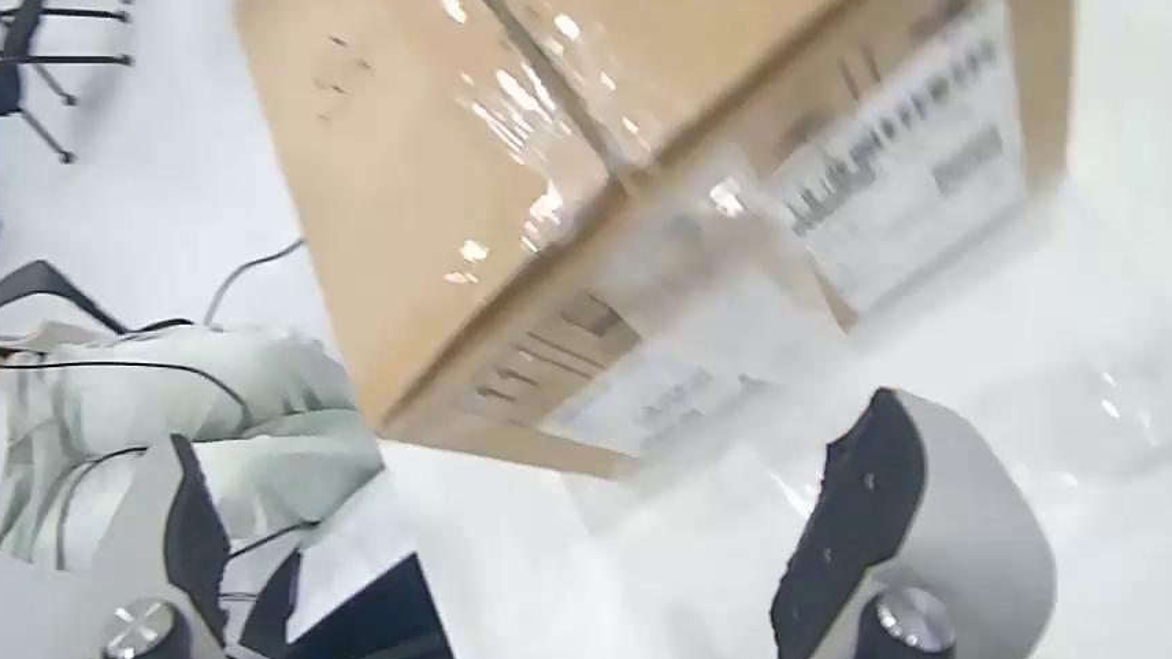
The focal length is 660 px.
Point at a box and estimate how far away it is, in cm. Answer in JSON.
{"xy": [652, 37], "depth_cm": 17.5}
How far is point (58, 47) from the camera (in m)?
3.10
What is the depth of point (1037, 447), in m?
0.24
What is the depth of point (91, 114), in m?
3.00
